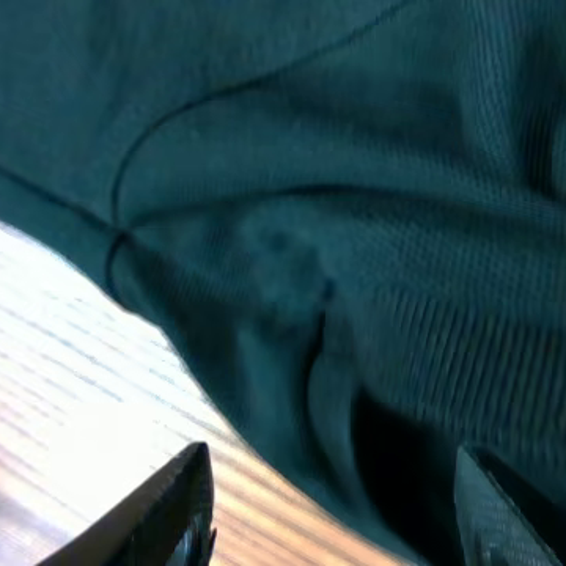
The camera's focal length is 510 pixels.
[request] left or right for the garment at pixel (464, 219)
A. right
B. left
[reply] A
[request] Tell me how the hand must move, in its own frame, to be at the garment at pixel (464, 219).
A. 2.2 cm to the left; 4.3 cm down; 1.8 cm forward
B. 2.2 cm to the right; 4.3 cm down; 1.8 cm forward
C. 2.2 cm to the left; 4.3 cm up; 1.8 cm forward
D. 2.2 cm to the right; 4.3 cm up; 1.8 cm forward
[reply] D
